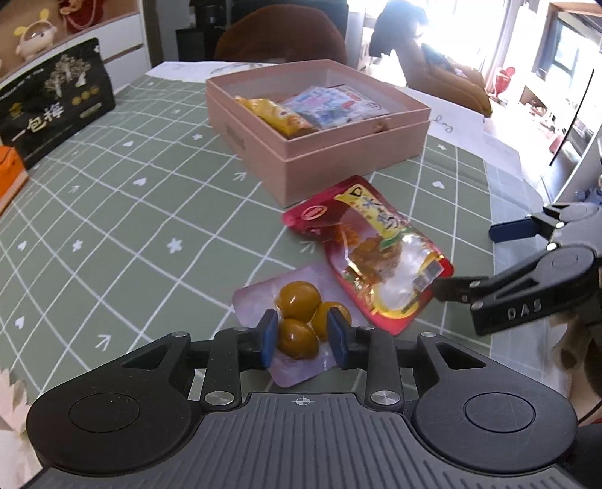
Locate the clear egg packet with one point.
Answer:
(297, 319)

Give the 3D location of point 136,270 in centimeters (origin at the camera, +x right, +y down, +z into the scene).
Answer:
(-13.4, 1.8, 20.1)

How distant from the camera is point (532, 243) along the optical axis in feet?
0.80

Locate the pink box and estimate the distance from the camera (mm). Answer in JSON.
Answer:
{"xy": [301, 158], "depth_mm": 217}

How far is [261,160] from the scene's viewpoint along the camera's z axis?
0.25m

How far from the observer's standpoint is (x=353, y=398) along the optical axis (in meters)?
0.06

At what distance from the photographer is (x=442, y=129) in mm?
386

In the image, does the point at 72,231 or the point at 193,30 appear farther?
the point at 193,30

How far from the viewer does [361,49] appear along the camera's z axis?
209.6 cm

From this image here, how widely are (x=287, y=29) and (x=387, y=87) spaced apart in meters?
0.82

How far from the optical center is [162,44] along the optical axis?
2.39 meters

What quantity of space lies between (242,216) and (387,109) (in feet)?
0.79

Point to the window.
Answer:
(564, 49)

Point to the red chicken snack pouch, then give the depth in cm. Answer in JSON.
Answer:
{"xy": [370, 256], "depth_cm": 20.4}

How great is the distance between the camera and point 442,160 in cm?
32.6

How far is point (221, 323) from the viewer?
0.18 m

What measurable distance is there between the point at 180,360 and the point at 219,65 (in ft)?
2.15

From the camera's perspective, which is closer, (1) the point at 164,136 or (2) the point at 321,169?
(2) the point at 321,169

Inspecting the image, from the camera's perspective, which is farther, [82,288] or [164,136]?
[164,136]

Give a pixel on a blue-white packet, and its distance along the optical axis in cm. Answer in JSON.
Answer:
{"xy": [330, 105], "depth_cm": 29.4}

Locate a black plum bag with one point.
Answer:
(52,101)

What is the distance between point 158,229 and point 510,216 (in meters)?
0.38

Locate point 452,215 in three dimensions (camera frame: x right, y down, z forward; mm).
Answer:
(155, -34, 260)
